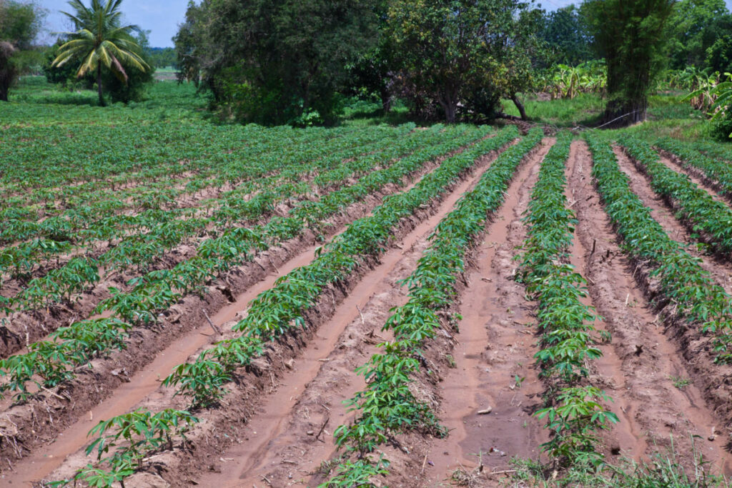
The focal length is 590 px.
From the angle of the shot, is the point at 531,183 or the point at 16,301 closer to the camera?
the point at 16,301

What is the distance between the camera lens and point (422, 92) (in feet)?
113

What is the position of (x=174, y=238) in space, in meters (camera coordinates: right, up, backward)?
(-2.97, 0.08, -9.11)

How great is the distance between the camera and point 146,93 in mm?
53688

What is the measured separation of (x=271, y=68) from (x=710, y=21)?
1731 inches

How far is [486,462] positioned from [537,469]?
0.44 m

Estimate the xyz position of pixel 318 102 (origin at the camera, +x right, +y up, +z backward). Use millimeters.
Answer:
(-2654, 7902, -32719)

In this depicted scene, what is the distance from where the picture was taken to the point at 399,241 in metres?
11.0

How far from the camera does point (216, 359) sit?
582 centimetres

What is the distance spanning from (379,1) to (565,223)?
26913 millimetres

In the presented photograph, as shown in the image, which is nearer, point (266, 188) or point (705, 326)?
point (705, 326)

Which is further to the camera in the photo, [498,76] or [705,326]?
[498,76]

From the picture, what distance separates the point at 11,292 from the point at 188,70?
149ft

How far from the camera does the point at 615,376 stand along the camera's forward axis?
240 inches

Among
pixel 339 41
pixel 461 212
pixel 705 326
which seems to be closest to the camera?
pixel 705 326

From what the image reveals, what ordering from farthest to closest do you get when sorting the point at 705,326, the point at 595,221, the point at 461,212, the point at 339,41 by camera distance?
the point at 339,41 > the point at 595,221 > the point at 461,212 > the point at 705,326

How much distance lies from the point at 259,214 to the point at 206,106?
34942 mm

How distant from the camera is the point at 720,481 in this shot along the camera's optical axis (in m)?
3.93

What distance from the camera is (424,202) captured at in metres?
12.9

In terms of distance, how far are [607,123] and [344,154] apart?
69.4ft

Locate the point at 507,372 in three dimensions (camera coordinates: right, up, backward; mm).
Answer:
(1507, -1366, -6223)

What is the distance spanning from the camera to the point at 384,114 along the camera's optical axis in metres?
36.5

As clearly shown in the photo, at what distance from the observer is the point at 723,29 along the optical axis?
1825 inches
